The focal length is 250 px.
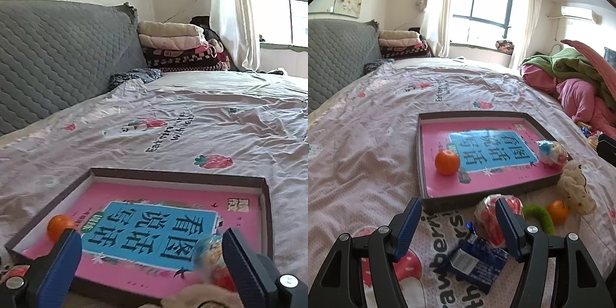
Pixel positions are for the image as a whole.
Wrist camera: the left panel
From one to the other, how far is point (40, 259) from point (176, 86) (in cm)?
123.2

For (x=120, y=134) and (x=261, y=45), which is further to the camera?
(x=261, y=45)

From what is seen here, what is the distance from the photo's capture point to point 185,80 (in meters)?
1.386

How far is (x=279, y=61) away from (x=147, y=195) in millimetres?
2686

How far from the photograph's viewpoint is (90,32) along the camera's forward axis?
1.293 meters

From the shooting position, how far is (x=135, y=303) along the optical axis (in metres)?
0.196

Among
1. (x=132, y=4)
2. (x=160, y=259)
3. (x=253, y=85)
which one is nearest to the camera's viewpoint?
(x=160, y=259)

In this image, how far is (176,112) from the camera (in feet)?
2.503

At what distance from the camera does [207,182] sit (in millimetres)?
379

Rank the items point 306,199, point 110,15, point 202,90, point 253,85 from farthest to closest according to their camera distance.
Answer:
point 110,15 → point 253,85 → point 202,90 → point 306,199

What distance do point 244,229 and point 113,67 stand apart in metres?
1.398

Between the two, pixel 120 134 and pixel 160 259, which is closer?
pixel 160 259

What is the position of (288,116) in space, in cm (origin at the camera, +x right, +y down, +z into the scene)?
(39.2, -11.4, 64.8)

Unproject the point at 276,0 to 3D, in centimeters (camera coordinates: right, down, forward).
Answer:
(163.1, -208.6, 256.0)

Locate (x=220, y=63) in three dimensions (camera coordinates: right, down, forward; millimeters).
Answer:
(543, -744, 1881)

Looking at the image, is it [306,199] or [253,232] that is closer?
[253,232]

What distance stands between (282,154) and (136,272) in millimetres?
380

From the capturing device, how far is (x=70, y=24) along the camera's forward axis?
3.754 feet

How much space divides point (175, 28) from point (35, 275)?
2.008m

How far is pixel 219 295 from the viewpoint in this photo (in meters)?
0.148

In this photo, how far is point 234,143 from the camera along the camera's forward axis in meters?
0.538

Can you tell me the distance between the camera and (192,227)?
30.8 cm

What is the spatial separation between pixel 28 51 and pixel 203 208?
0.973 meters
